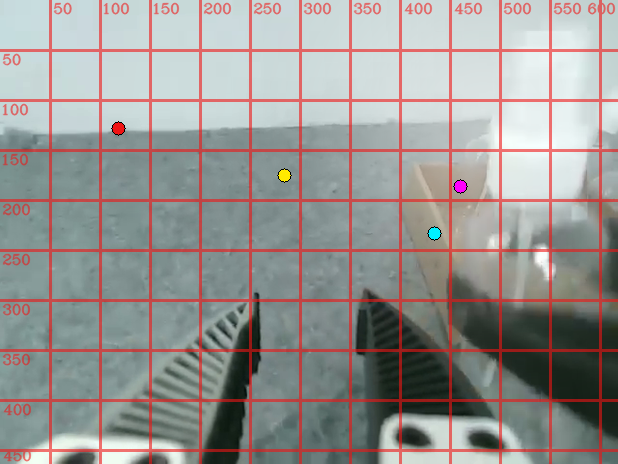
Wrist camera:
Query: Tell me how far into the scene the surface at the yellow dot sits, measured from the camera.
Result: 384 millimetres
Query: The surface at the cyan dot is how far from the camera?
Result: 309 millimetres
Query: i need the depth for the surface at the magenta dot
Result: 368 millimetres
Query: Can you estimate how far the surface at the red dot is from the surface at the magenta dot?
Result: 321 millimetres
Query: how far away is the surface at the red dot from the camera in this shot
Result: 420 millimetres
